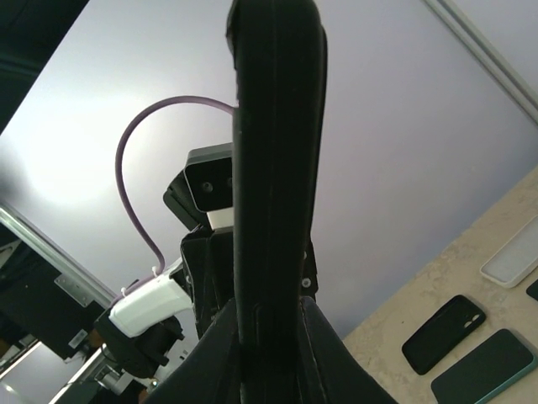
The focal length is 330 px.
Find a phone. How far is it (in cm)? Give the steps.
Location: (460, 316)
Endpoints: (409, 362), (474, 303)
Size in the image = sqrt((474 - 409)**2 + (362 - 303)**2) = 88 px
Physical size ~ 15.0 cm
Distance from the camera = focal length * physical size / size in the image = 330 * 15.0 / 88 = 56.2 cm
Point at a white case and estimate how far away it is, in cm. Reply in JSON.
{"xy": [514, 261], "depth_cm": 55.3}
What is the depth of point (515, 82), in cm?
69.2
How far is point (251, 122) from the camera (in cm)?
5.2
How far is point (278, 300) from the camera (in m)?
0.065
